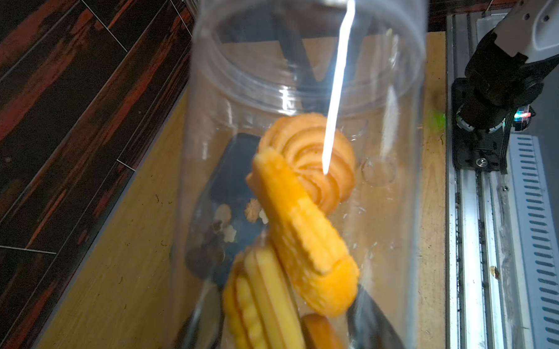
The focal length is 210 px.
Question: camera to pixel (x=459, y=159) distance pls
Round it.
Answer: About 36 centimeters.

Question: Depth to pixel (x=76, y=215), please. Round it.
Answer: About 47 centimeters.

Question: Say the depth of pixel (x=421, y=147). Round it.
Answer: About 39 centimeters.

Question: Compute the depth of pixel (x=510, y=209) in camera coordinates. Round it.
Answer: About 31 centimeters.

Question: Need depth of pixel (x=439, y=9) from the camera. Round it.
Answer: About 52 centimeters.

